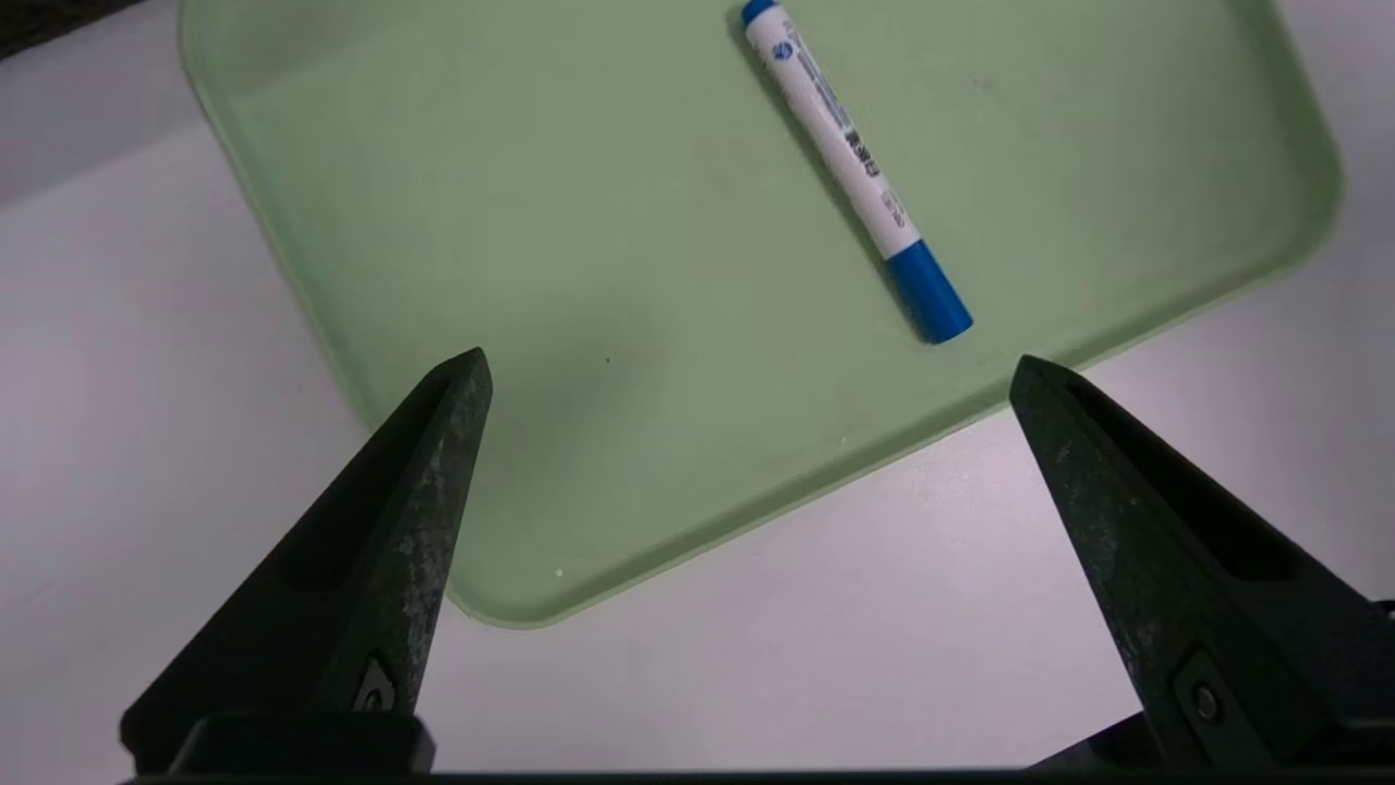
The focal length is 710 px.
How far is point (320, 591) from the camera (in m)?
0.074
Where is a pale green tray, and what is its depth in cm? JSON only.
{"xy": [540, 192], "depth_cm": 26.7}
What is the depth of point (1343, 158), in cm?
28.0
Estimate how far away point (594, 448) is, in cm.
27.0
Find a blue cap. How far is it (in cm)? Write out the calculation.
Location: (942, 317)
Edge pixels: (900, 252), (954, 337)
Apparent span = sqrt((954 - 900)^2 + (337 - 252)^2) = 101 px
True span: about 3.7 cm
Depth = focal length * true span / apparent span = 710 * 3.7 / 101 = 26.0 cm
